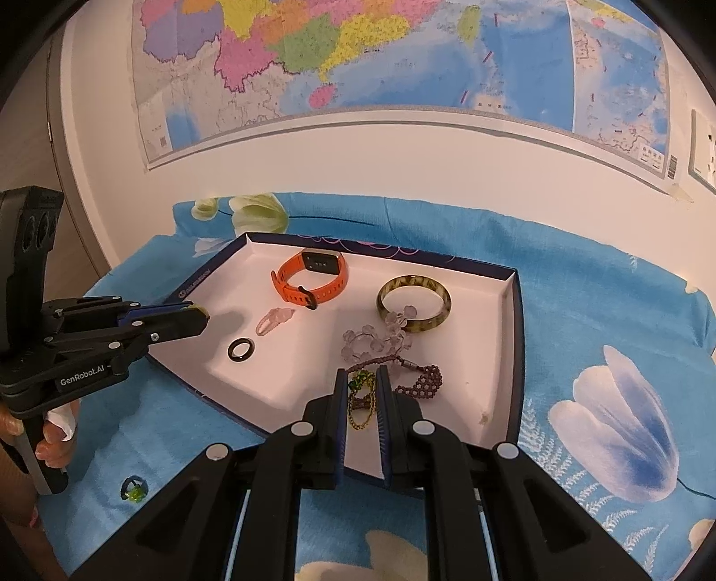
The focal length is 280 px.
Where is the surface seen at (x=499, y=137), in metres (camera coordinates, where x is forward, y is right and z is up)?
(0.212, 0.142, 0.175)

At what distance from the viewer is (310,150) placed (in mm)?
306

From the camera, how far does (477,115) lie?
207 millimetres

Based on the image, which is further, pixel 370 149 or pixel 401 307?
pixel 370 149

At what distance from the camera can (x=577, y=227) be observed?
227 mm

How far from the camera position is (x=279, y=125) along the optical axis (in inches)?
11.56

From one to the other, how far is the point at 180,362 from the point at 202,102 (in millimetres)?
407

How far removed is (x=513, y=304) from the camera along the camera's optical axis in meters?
0.192

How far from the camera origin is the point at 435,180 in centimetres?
27.4

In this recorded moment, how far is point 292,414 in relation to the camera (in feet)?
0.541

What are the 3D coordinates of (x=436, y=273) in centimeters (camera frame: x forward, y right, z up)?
(23.9, 7.0, 3.3)

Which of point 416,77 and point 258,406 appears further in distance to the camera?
point 416,77

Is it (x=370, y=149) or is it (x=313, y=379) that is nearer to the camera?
(x=313, y=379)

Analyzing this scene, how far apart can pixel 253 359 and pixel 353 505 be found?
0.131 meters

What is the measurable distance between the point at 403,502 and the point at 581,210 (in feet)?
1.049

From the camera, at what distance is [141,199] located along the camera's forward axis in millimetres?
532

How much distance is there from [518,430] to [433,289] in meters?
0.149

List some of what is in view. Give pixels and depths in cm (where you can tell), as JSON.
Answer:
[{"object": "tray", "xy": [510, 340], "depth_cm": 17.6}, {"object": "ring", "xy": [242, 350]}, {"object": "bead bracelets", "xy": [381, 342]}, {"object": "watch", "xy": [313, 279], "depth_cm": 26.4}, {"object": "bangle", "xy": [414, 304]}]
